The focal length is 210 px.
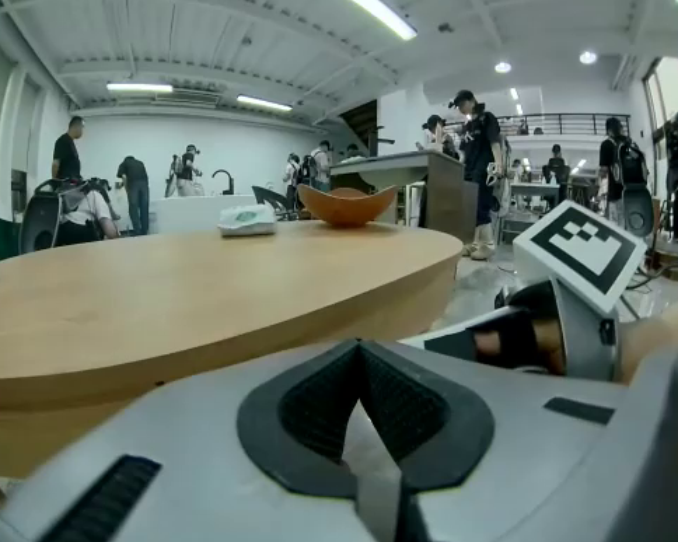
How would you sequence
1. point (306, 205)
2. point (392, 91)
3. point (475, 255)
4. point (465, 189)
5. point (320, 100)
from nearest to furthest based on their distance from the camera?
1. point (306, 205)
2. point (465, 189)
3. point (475, 255)
4. point (392, 91)
5. point (320, 100)

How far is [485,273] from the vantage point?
139.5cm

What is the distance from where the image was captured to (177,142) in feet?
10.44

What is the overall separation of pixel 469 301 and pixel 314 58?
3969 millimetres

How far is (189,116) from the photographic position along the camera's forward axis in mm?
3141

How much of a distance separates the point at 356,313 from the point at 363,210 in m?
0.31

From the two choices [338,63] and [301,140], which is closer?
[338,63]

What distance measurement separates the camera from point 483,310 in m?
0.93

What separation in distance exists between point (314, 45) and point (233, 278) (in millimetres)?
3800

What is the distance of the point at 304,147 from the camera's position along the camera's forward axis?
4655 mm

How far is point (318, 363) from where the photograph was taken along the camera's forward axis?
0.09 m

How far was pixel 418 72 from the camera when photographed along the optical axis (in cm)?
245.8

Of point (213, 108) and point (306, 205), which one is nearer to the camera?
point (306, 205)

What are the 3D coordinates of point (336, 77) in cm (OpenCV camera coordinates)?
(-9.6, -354.1, 293.1)

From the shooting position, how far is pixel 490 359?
8.8 cm

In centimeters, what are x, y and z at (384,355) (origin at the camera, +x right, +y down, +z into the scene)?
(2.0, 3.8, 9.2)

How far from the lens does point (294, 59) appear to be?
238.8cm

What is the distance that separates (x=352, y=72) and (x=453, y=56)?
1751mm

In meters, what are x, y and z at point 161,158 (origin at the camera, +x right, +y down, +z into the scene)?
(-3.534, -2.040, 3.116)

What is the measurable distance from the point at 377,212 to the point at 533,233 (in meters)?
0.37

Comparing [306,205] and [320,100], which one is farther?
[320,100]

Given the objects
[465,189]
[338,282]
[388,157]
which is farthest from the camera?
[465,189]

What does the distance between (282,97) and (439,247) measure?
478.2cm
